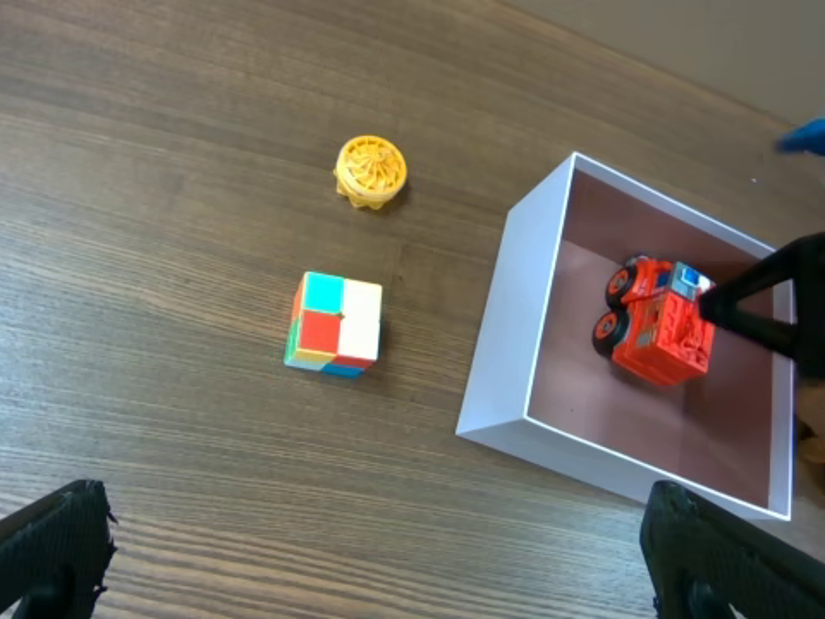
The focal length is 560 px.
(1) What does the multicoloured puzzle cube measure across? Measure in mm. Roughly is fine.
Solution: 53 mm
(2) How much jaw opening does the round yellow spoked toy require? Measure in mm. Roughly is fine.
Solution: 52 mm
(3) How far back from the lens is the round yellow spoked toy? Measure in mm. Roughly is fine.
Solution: 406 mm
